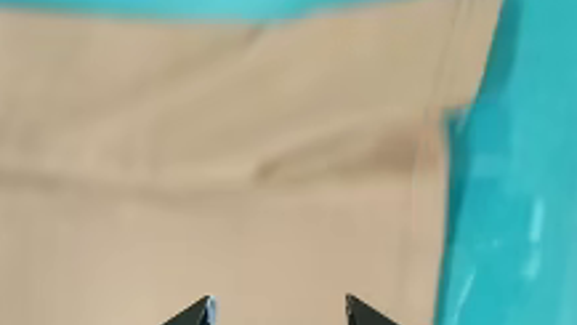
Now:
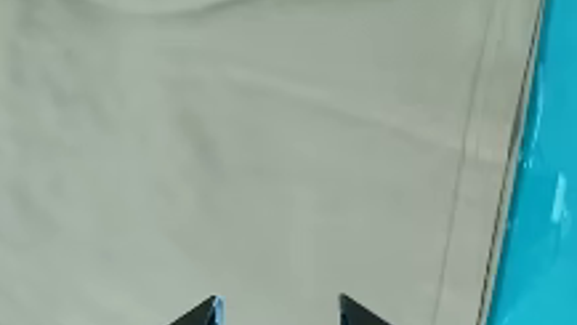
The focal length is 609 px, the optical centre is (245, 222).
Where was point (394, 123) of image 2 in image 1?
out of view
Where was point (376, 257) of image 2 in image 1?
out of view
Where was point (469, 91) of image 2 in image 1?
out of view
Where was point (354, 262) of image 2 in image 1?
out of view
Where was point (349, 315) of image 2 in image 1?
on the gripper
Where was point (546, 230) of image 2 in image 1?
out of view
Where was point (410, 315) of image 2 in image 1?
out of view
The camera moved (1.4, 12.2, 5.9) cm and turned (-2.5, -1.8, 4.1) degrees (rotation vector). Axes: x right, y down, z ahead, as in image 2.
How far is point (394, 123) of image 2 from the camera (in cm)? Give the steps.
Match in image 1: out of view, so can't triangulate
Depth by eye ≈ 29.5 cm
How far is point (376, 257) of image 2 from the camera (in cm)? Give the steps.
Match in image 1: out of view, so can't triangulate
Depth by eye ≈ 31.2 cm
